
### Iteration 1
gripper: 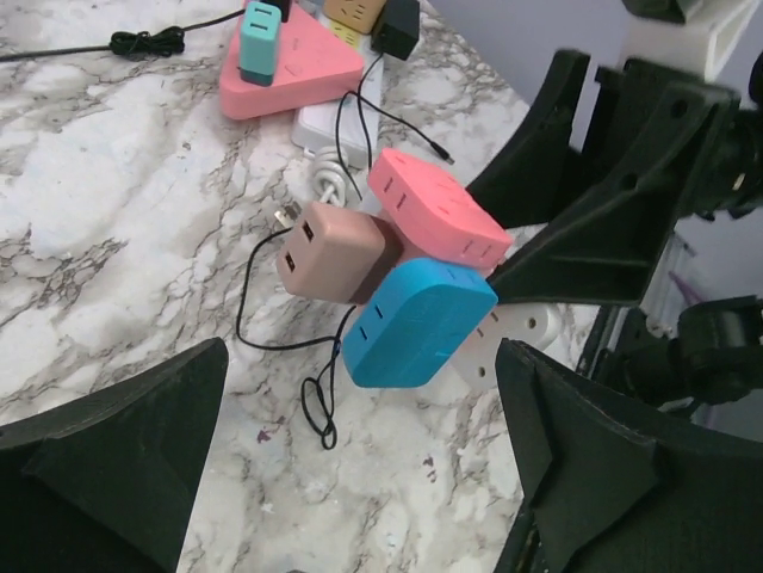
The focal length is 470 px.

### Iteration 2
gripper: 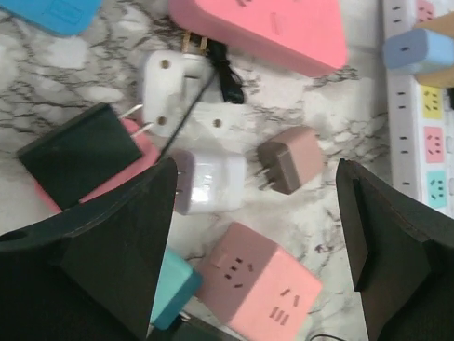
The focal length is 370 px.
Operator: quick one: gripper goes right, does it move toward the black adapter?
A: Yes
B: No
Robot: B: No
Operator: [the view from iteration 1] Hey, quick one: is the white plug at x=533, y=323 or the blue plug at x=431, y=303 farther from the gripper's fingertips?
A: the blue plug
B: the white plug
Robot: B: the white plug
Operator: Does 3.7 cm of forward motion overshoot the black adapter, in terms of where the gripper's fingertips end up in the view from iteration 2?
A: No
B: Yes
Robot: B: Yes
